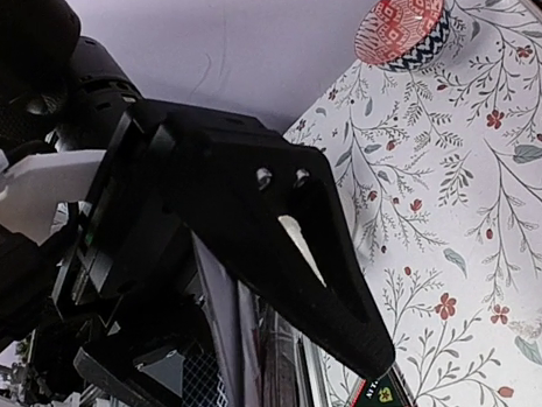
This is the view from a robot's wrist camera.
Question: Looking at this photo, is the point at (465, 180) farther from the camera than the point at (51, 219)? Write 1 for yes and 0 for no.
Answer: 1

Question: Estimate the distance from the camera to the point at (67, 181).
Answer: 10.4 centimetres

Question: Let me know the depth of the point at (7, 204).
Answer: 8.9 centimetres

